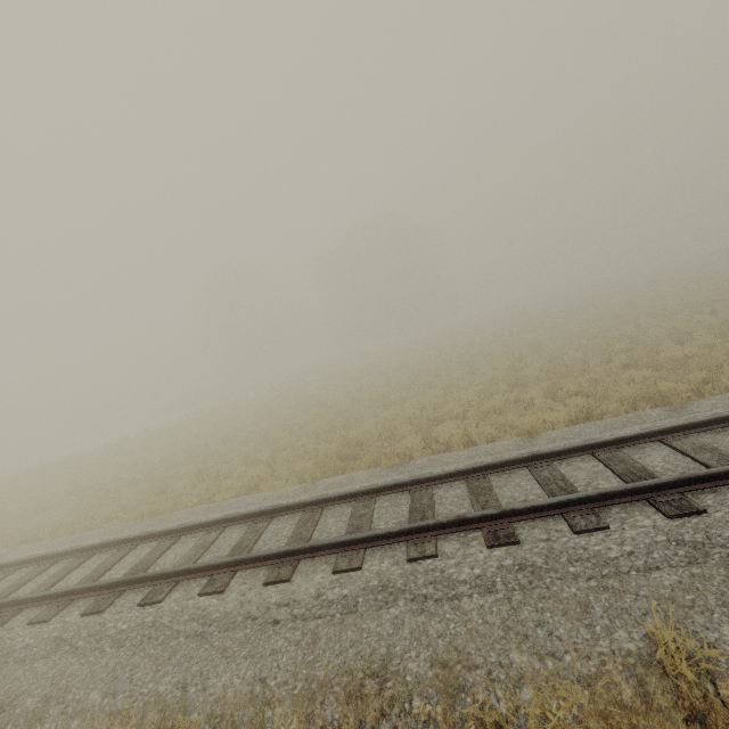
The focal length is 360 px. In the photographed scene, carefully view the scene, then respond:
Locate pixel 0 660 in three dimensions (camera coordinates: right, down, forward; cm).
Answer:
(-554, 450, 555)

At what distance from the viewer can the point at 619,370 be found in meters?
11.8

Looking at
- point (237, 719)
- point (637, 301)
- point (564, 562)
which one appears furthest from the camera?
point (637, 301)

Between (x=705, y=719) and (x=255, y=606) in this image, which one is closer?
(x=705, y=719)

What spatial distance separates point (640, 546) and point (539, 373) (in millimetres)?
10233

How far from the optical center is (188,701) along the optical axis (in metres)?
4.01

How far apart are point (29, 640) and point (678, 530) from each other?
9.31 m

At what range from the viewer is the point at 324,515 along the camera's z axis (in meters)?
6.92

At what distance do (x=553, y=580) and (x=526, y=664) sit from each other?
3.44ft

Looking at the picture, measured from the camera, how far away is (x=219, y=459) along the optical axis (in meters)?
14.2

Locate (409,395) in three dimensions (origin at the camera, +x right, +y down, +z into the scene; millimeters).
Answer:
(1994, 1388, 16156)

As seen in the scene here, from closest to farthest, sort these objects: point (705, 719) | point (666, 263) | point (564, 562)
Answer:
1. point (705, 719)
2. point (564, 562)
3. point (666, 263)

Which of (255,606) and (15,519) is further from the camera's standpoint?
(15,519)

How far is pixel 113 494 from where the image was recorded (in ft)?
43.9

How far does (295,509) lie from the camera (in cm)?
730

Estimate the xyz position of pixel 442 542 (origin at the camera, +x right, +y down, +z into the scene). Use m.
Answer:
(1.10, 2.52, 5.15)

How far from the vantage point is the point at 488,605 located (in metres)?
4.11

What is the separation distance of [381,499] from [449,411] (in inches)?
226

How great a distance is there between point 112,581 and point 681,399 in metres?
12.0

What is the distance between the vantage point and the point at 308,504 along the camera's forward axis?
7246 millimetres

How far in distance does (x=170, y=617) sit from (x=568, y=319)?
84.6ft

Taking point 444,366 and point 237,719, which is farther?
point 444,366
